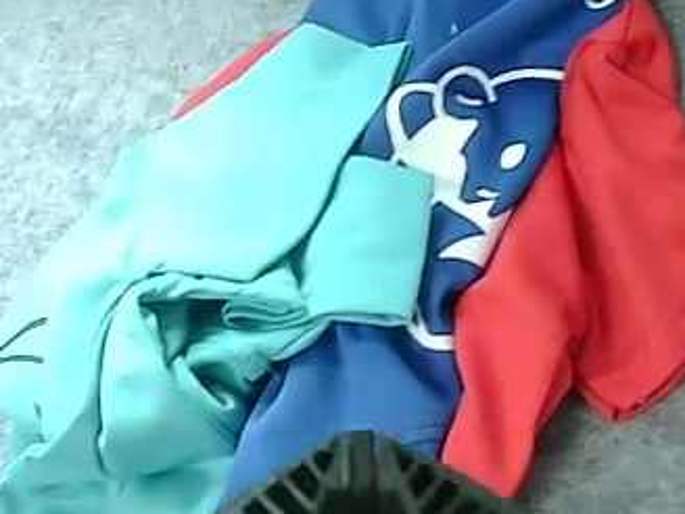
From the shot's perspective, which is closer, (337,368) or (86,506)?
(337,368)

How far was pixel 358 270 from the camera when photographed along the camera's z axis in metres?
0.30

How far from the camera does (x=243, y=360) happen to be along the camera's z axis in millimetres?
304

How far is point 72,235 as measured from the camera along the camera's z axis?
1.180ft

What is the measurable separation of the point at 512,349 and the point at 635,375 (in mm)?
44

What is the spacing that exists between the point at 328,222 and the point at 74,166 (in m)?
0.16

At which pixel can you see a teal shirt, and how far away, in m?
(207, 276), 0.308 m

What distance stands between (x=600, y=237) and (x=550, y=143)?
0.134 ft

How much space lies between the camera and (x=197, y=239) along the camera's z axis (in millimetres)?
321

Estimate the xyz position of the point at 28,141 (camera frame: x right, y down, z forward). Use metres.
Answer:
(-0.139, -0.051, 0.440)

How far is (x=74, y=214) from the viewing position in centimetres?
41.4

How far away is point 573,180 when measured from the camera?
32.7 centimetres

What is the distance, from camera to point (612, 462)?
0.30m

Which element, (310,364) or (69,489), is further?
(69,489)

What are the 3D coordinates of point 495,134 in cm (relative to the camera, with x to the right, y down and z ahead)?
(5.5, -4.4, 33.5)

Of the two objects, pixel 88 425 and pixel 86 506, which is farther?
pixel 86 506

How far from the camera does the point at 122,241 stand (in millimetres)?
333

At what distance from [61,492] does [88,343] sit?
60mm
